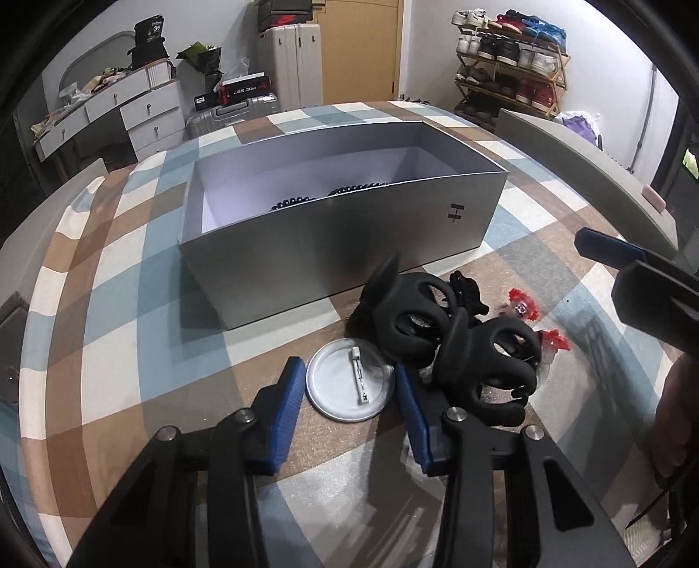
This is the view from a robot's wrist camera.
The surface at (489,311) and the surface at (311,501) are 141 millimetres apart.
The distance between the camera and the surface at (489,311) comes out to 149 millimetres.
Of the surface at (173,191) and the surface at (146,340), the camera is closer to the surface at (146,340).
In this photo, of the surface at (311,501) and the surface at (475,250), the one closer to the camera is the surface at (311,501).
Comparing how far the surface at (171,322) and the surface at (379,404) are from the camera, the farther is the surface at (171,322).
